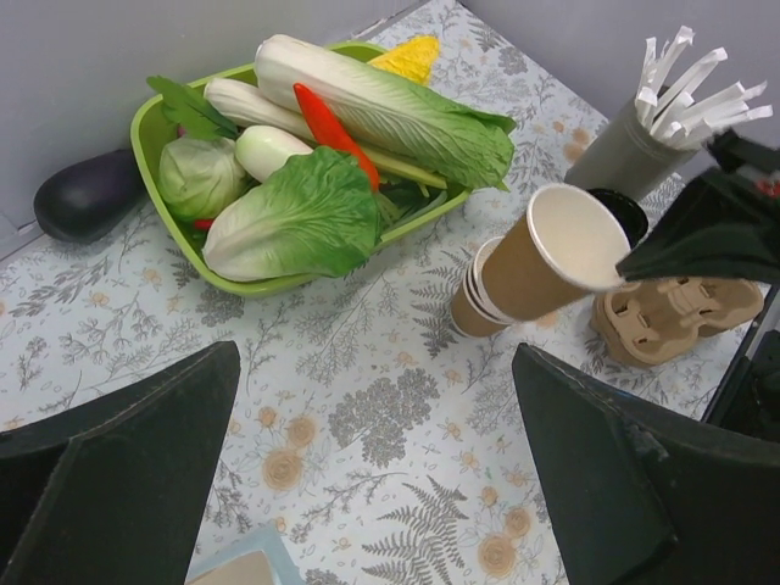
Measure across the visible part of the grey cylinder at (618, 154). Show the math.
Actual size ≈ 9.8 cm
Edges: (597, 136), (655, 187)
Size in the image = √((655 − 597)² + (187 − 136)²) = 77 px
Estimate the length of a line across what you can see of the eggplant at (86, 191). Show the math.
Actual size ≈ 7.8 cm
Edges: (76, 163), (103, 235)
Size in the image = √((103 − 76)² + (235 − 163)²) = 77 px
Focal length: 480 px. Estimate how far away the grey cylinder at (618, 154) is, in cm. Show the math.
Depth = focal length × actual size / size in the image = 480 × 9.8 / 77 = 61.1 cm
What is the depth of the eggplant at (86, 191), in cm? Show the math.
Depth = focal length × actual size / size in the image = 480 × 7.8 / 77 = 48.6 cm
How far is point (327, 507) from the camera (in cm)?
47.8
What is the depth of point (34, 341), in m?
0.489
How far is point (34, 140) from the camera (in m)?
0.467
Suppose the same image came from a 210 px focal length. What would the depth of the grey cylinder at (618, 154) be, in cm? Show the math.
Depth = focal length × actual size / size in the image = 210 × 9.8 / 77 = 26.7 cm
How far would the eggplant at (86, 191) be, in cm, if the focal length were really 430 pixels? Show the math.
Depth = focal length × actual size / size in the image = 430 × 7.8 / 77 = 43.6 cm
